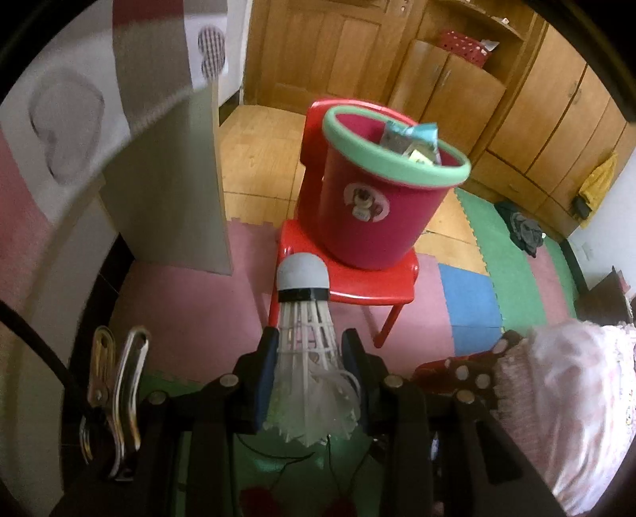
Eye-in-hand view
Find the depth of the red chair located at column 358, row 282. (Unit: millimeters) Tell me briefly. Around 444 millimetres.
As seen in the photo, which lies farther from the camera: point column 367, row 385 or point column 391, row 321? Tell me briefly. That's point column 391, row 321.
closer one? point column 296, row 179 / point column 308, row 84
Tell me briefly. Point column 296, row 179, by the look of it.
